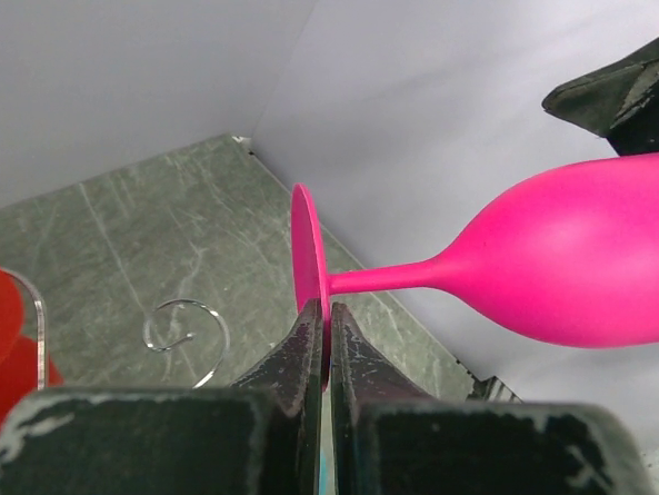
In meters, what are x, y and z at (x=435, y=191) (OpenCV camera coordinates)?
(0.186, -0.098, 0.767)

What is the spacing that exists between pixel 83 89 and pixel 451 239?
0.611 meters

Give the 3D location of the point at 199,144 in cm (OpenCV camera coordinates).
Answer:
(-25.1, -20.0, 84.5)

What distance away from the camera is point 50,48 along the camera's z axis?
18.68 inches

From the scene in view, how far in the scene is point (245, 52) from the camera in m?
0.731

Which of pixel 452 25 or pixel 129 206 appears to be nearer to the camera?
pixel 452 25

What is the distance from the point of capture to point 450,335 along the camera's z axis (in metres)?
0.878

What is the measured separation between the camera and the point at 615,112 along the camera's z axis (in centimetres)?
23.5

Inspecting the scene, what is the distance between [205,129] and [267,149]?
0.485ft

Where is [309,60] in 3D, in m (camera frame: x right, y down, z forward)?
(-0.036, -0.338, 0.792)

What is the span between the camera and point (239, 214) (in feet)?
2.596

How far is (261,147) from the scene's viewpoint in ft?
3.078

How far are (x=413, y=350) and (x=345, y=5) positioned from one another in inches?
23.97

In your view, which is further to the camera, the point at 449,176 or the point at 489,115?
the point at 449,176

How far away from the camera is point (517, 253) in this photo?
0.155 m

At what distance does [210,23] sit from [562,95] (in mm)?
551

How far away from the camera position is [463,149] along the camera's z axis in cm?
70.8

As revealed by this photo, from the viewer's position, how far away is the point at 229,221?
0.769 meters

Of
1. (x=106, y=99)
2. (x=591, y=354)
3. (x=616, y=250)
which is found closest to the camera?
(x=616, y=250)

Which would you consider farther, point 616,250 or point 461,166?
point 461,166

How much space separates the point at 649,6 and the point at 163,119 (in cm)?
68.4

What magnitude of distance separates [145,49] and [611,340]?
2.015ft

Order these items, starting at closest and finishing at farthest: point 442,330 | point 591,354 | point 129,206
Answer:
point 129,206 < point 591,354 < point 442,330
